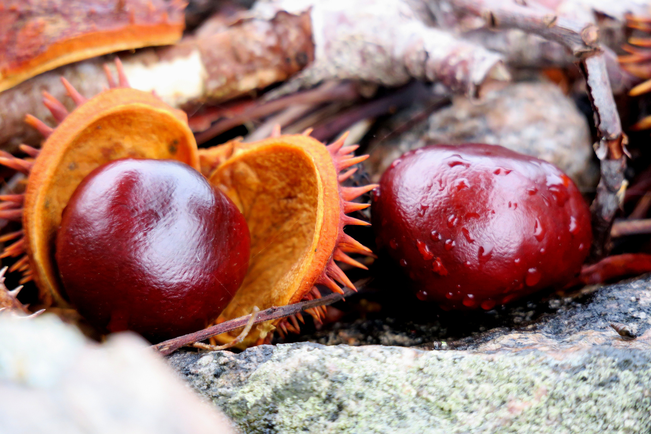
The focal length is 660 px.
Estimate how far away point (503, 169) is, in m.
0.097
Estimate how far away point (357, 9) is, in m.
0.136
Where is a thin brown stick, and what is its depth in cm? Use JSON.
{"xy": [243, 322], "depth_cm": 9.0}
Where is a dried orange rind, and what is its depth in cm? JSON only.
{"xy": [291, 222], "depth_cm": 11.2}
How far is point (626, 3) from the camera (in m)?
0.137
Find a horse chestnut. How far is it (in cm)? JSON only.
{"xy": [481, 224], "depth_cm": 9.3}
